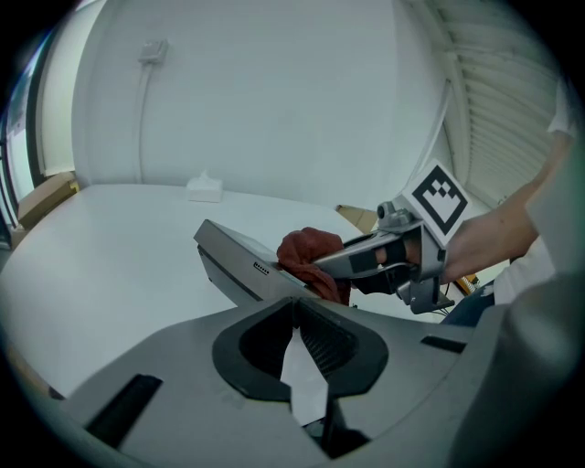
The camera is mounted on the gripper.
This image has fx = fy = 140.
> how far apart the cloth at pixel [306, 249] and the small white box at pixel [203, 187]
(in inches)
Roughly 14.1 in.
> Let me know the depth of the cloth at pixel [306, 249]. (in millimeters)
The camera is 159 mm from the cloth at pixel [306, 249].
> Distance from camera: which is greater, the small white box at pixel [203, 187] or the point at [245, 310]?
Farther: the small white box at pixel [203, 187]
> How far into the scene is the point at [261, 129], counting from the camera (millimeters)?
Roughly 435 mm.
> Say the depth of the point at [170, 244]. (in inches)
It's about 8.4 in away.
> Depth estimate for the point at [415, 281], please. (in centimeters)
10.8 cm.
